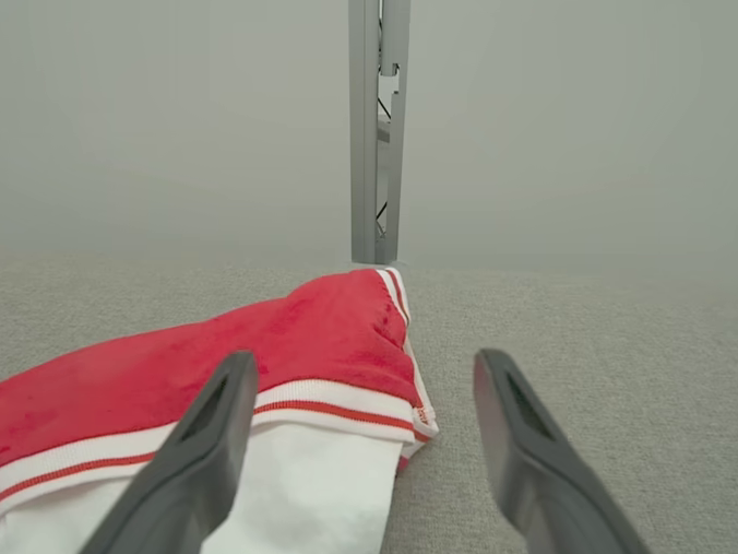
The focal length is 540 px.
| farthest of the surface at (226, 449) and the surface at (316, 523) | The surface at (316, 523) |
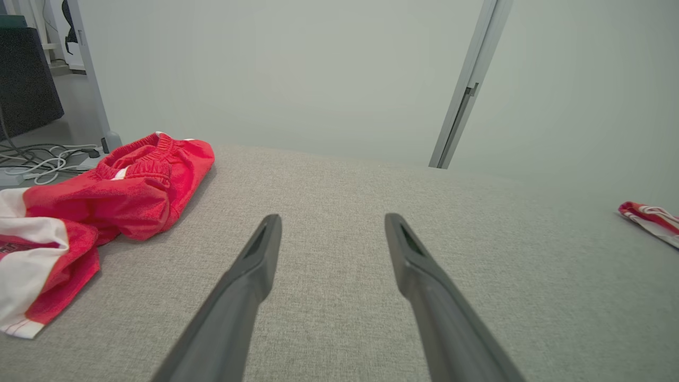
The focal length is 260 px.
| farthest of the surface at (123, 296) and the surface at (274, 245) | The surface at (123, 296) |
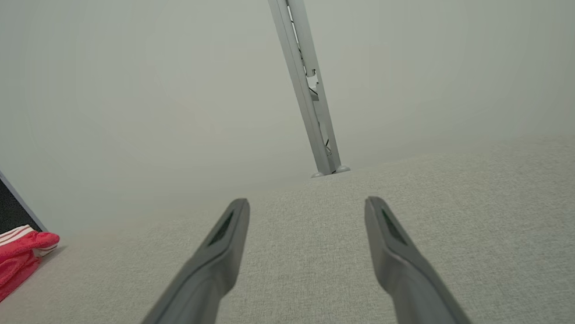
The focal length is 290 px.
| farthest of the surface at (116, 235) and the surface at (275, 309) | The surface at (116, 235) |
